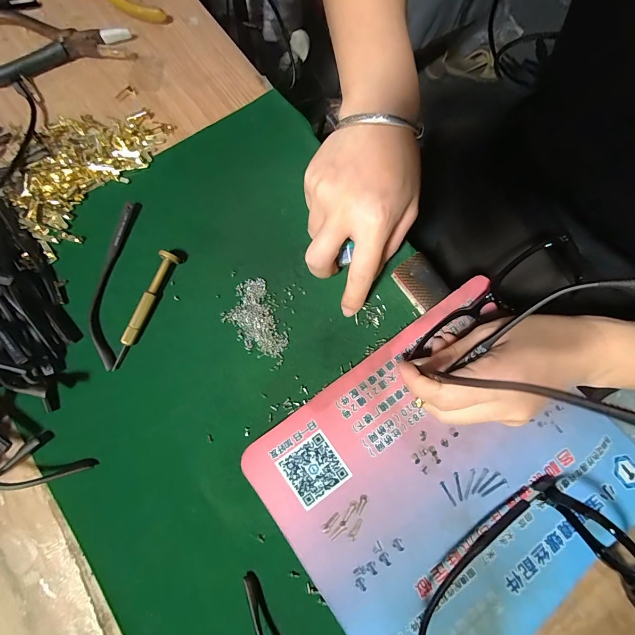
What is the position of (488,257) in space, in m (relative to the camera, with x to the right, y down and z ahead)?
(0.169, -0.060, 0.319)

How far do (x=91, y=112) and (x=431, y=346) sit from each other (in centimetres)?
35.0

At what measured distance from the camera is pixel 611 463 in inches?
9.01

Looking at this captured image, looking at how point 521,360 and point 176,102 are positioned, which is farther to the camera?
point 176,102

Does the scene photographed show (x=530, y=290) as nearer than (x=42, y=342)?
No

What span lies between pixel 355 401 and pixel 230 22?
1365mm

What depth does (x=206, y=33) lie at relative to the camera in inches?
12.11

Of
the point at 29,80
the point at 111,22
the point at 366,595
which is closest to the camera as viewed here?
the point at 366,595

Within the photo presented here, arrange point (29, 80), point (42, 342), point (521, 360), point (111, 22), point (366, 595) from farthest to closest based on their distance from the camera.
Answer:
point (111, 22)
point (29, 80)
point (42, 342)
point (366, 595)
point (521, 360)

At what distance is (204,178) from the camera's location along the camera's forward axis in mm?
273

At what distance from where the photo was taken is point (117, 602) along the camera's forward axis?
20.7 cm

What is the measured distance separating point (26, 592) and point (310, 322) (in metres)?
0.26

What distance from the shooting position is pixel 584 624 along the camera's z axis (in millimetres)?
209

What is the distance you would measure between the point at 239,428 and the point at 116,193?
21.6cm

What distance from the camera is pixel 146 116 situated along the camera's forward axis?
0.919 ft

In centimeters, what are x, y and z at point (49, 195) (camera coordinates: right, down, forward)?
(-21.4, -9.7, 25.6)

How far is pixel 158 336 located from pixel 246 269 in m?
0.08

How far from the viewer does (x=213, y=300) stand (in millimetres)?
250

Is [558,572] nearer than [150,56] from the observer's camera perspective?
Yes

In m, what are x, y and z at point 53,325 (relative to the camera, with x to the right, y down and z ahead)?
(-0.192, 0.006, 0.233)

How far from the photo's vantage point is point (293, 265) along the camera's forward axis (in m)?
0.26

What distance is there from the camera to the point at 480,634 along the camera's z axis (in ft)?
0.66

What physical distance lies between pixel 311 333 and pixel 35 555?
234 millimetres
